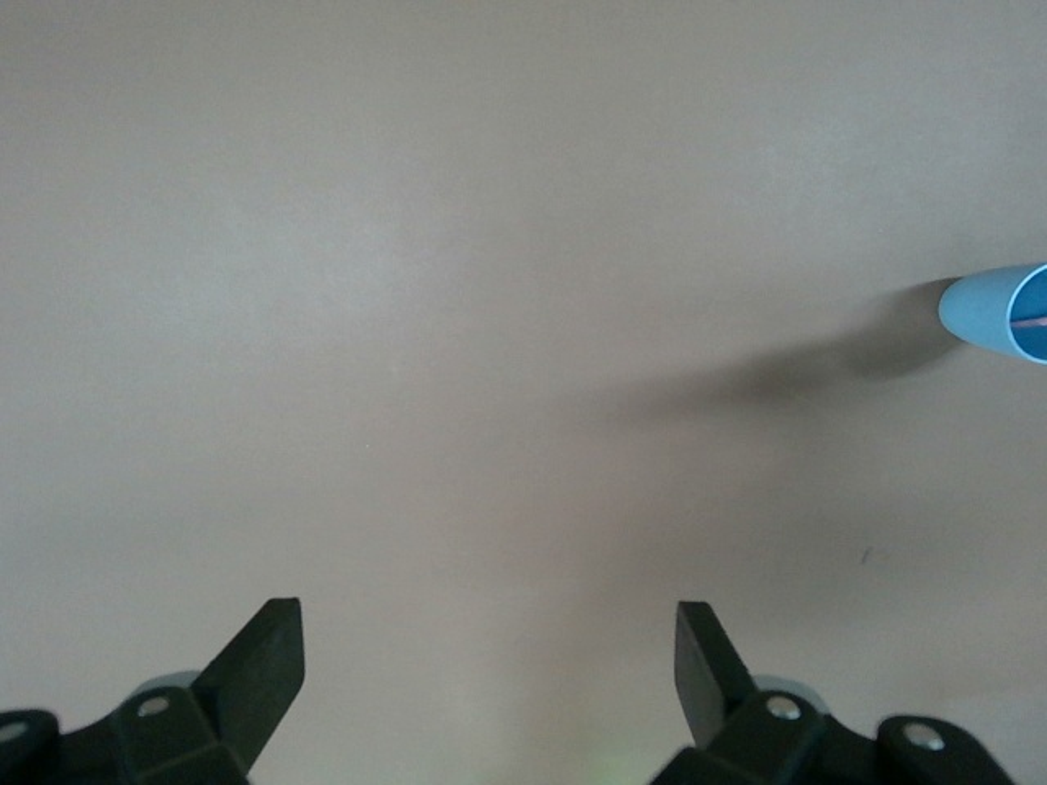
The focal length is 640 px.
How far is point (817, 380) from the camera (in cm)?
58.9
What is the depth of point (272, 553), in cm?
62.7
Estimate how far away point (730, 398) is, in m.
0.593
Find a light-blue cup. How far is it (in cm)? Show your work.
Location: (993, 309)
Edges: (993, 270), (993, 349)
Size in the image = 349 - 270 = 79 px
True size ≈ 6.7 cm
Depth = focal length * true size / size in the image = 640 * 6.7 / 79 = 54.3 cm
